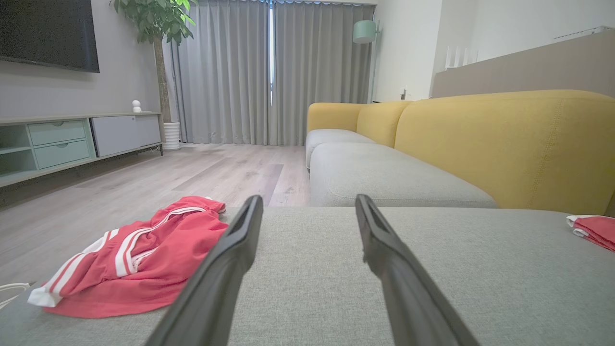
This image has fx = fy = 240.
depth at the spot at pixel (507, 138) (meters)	0.75
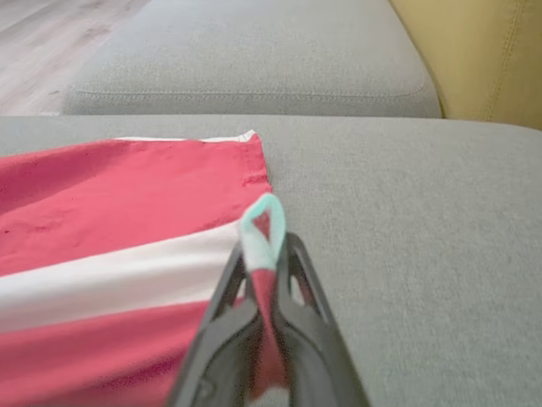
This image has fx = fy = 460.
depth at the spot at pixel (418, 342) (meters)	0.25
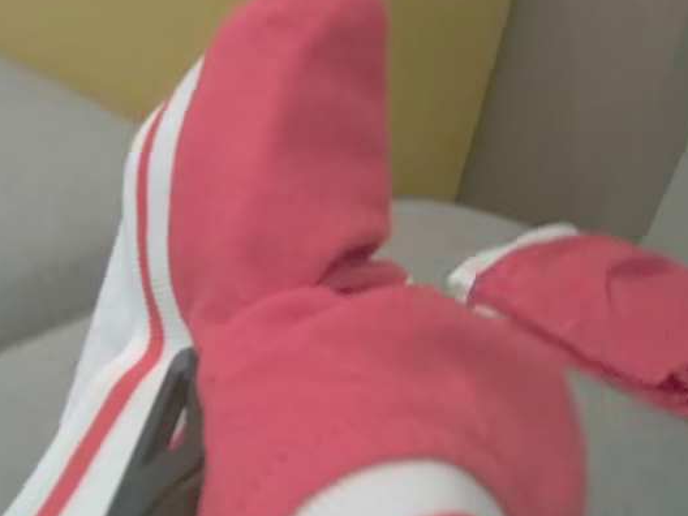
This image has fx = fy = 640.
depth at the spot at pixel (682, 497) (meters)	0.33
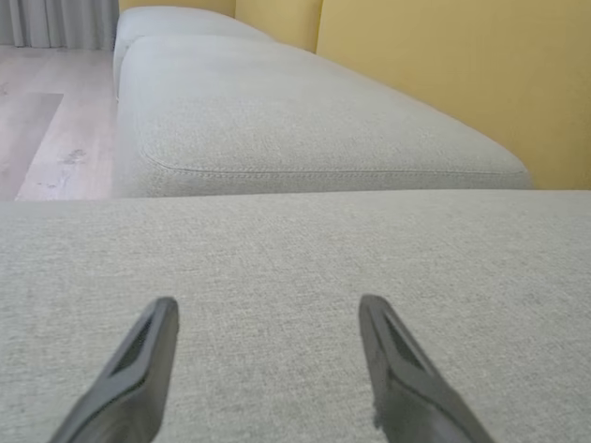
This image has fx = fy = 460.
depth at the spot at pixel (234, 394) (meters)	0.15
